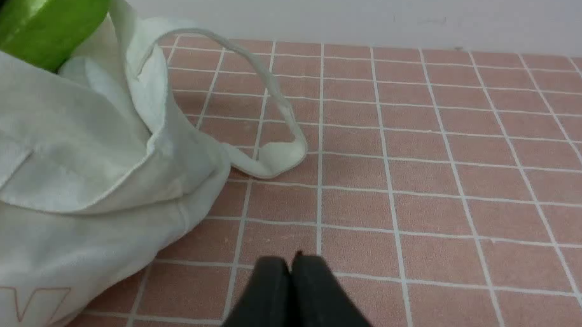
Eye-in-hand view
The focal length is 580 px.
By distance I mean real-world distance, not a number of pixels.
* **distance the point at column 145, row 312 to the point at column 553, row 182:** 11.0 inches
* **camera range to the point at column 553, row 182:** 15.7 inches
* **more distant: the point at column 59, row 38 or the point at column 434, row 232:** The point at column 434, row 232
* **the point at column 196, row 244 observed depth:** 12.6 inches
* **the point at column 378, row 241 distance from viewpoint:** 13.2 inches
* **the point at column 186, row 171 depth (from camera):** 10.9 inches
